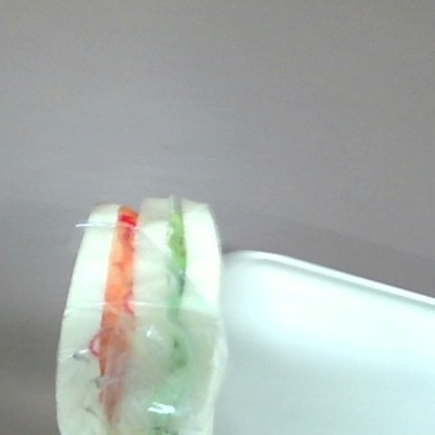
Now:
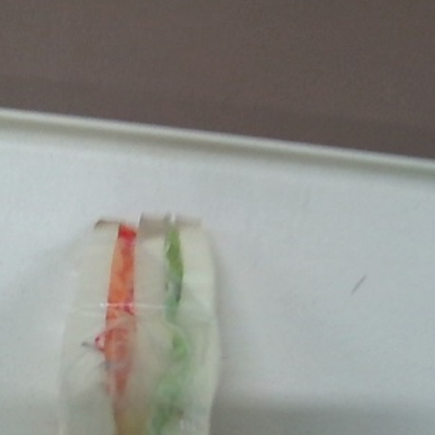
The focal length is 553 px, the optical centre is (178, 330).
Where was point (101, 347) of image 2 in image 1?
moved
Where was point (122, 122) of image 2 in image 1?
out of view
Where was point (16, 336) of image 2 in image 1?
out of view
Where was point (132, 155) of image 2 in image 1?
out of view
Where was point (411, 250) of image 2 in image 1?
out of view
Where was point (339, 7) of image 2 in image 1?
out of view
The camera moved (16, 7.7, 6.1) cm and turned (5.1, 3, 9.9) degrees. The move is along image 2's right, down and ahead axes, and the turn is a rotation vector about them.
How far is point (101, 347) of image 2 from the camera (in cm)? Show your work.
In image 1: it moved, so can't triangulate
Depth by eye: about 17.1 cm
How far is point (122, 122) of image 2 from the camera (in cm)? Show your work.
In image 1: out of view, so can't triangulate
Depth by eye: about 24.4 cm
